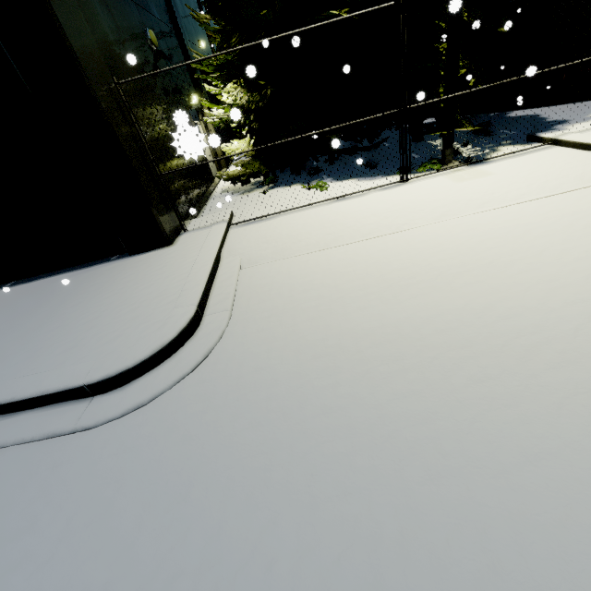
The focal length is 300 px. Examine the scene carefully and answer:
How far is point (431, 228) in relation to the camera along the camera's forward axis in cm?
483

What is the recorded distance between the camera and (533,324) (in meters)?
2.82

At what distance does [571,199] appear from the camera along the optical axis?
181 inches

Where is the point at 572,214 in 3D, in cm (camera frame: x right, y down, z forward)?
(394, -115, 421)

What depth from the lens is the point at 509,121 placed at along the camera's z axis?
9078 millimetres

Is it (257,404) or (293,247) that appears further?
(293,247)

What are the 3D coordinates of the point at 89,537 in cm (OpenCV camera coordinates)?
(-151, 178, 217)

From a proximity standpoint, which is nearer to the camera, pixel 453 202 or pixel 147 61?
pixel 453 202

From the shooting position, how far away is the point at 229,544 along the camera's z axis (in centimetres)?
194

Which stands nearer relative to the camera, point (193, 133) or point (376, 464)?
point (193, 133)

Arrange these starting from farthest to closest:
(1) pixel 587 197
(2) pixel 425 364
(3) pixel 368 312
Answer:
(1) pixel 587 197, (3) pixel 368 312, (2) pixel 425 364

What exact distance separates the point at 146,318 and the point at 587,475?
450cm

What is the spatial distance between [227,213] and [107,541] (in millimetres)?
6311

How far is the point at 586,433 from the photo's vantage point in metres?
1.99

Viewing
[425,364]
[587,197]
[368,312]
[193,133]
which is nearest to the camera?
[193,133]

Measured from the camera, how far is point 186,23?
13195 mm

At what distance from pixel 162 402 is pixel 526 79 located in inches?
537

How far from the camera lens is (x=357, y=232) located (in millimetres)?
5293

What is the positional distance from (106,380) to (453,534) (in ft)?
11.1

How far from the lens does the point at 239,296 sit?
446 cm

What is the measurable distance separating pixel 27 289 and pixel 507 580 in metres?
8.26

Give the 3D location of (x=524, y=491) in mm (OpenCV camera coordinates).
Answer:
(1411, 1207, 1817)

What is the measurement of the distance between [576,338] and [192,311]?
4.04 m
